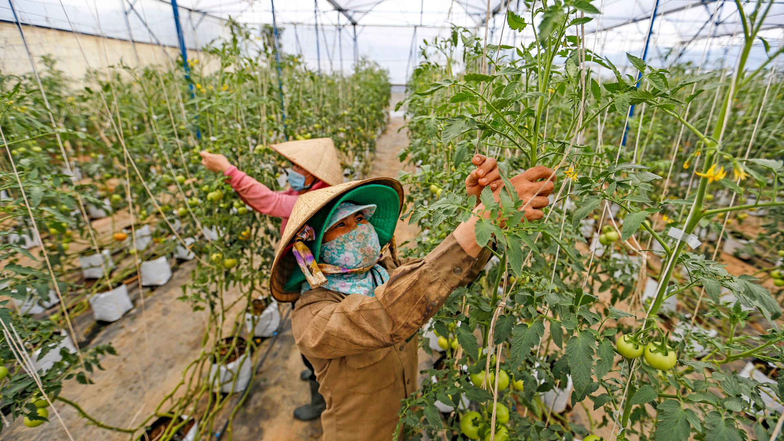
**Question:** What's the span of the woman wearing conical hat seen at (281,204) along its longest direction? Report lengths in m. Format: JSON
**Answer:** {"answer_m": 1.26}

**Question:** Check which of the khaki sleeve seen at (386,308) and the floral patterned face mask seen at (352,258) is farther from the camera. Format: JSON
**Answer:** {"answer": "floral patterned face mask"}

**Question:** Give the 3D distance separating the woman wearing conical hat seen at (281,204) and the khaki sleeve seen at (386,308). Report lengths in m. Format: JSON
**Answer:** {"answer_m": 1.05}

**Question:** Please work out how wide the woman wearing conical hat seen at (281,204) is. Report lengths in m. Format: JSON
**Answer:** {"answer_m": 0.44}

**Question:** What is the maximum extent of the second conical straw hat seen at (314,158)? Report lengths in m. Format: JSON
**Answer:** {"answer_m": 0.33}

